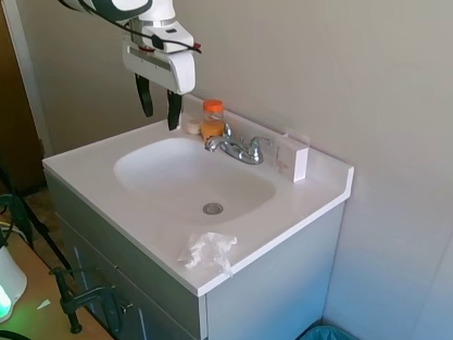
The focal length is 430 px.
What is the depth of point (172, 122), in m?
0.90
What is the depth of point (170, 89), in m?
0.84
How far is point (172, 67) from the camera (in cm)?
79.8
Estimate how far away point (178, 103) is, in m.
0.88
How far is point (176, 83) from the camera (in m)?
0.81
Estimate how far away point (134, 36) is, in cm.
80.0
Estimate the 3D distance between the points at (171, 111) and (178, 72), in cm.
10.3
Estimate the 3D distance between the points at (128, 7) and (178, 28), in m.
0.12
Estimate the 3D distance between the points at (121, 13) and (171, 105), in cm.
20.3
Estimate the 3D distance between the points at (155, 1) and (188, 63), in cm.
11.6
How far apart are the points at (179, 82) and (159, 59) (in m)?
0.07
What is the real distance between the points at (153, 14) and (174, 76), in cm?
11.1
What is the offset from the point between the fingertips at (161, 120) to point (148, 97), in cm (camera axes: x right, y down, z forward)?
-2.8, -4.9, -0.3
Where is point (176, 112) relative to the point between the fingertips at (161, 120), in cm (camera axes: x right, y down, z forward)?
4.2, -0.6, -4.8
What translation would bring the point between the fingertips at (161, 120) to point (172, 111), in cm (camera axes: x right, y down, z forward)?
3.5, -0.5, -5.9
